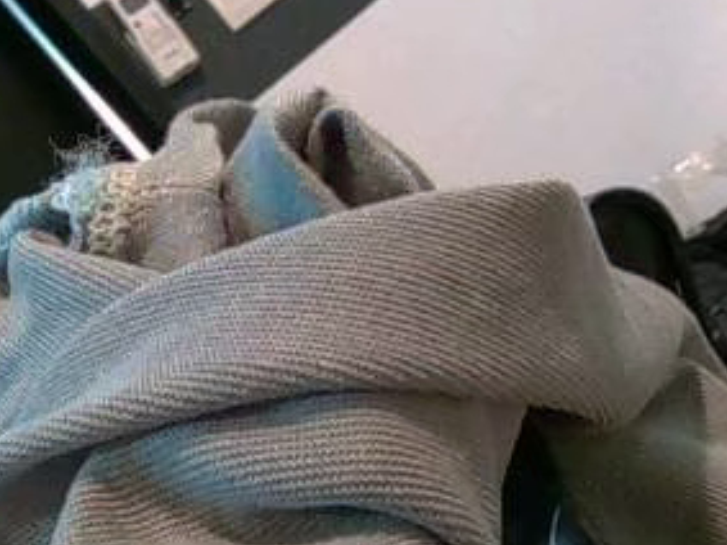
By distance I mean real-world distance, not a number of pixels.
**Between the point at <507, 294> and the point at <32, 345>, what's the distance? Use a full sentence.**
The 3D distance between the point at <507, 294> and the point at <32, 345> comes to 4.6 centimetres.

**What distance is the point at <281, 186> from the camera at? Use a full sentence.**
The z-distance from the camera to the point at <281, 186> is 9.6 centimetres.

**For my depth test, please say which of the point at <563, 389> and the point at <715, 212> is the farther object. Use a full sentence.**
Checking the point at <563, 389> against the point at <715, 212>, the farther from the camera turns out to be the point at <715, 212>.

